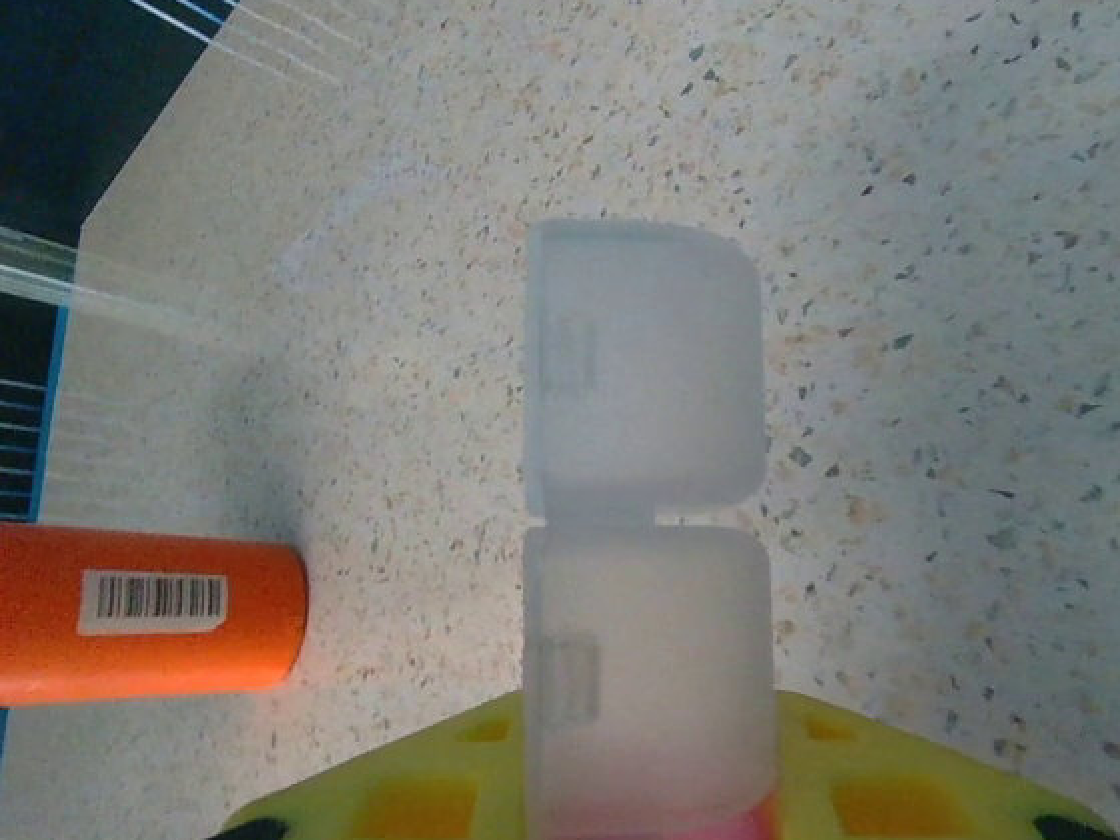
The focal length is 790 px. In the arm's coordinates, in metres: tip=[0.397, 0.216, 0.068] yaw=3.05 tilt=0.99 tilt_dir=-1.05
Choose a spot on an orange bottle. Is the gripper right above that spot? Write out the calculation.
Orange bottle: at (151, 612)
Going straight down, the gripper lands at: (871, 718)
Offset right in the image ≈ -0.202 m
Offset up in the image ≈ 0.027 m
Image right, in the arm's axes = (cos(yaw), sin(yaw)) = (cos(3.05), sin(3.05)) = (-0.996, 0.091)
Image up, in the arm's axes = (-sin(yaw), cos(yaw)) = (-0.091, -0.996)
Move = offset right × image right + offset up × image up = -0.202 × (-0.996, 0.091) + 0.027 × (-0.091, -0.996) = (0.199, -0.045) m
Target = tip + move = (0.397, 0.216) + (0.199, -0.045) = (0.596, 0.171) m
Length of the move = √(0.199² + (-0.045)²) = 0.204 m
Lined up (within 0.02 m)? 0.204 ≥ 0.02, so no
